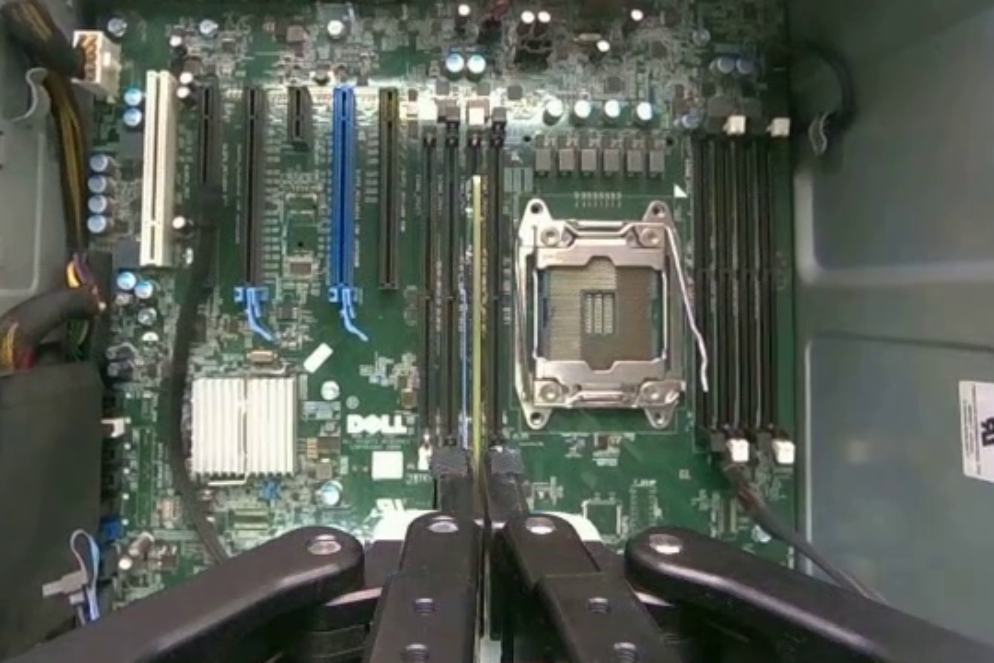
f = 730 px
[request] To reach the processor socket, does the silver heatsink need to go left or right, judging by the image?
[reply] right
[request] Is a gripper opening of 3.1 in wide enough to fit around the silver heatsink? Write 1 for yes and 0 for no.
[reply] 1
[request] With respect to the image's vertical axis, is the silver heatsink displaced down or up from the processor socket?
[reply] down
